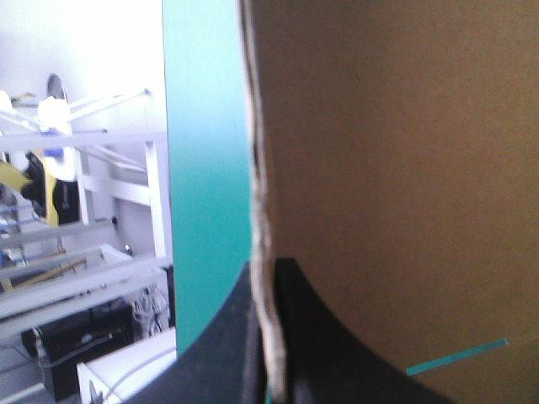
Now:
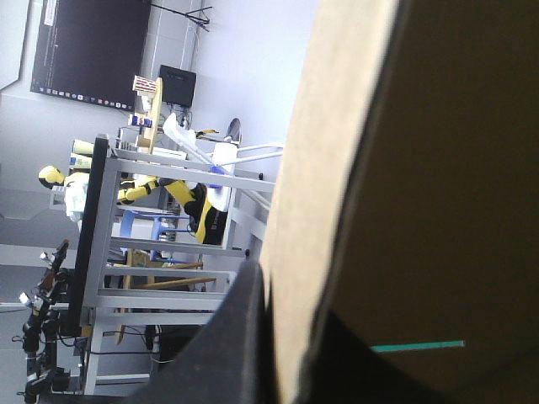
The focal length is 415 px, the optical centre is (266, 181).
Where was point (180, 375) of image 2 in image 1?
on the gripper
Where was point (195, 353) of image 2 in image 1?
on the gripper
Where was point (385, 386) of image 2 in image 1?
on the gripper
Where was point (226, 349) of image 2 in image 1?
on the gripper
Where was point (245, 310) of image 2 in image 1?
on the gripper
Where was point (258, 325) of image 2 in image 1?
on the gripper
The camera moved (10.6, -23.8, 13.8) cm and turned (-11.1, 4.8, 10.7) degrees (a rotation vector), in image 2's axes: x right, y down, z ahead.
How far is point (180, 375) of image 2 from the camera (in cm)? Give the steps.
Same point in image 1: it moves with the camera, so can't triangulate
Estimated depth ≈ 6.6 cm
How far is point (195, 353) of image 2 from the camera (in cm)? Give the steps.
Same point in image 1: it moves with the camera, so can't triangulate
Estimated depth ≈ 7.3 cm
